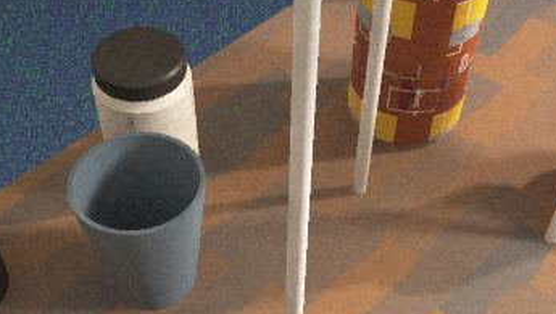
Which has the larger distance to the camera, the cup located at [141, 198] or the spot at [24, 13]?
Answer: the spot at [24, 13]
What's the length of the vector from the spot at [57, 277] to the cup located at [141, 198]?
Answer: about 77 mm
Estimate depth: the spot at [408, 78].
Answer: about 555 mm
Let me know the depth of the spot at [186, 71].
Answer: about 518 mm
What's the z-distance of the spot at [147, 68] from the camera?
Answer: about 502 mm
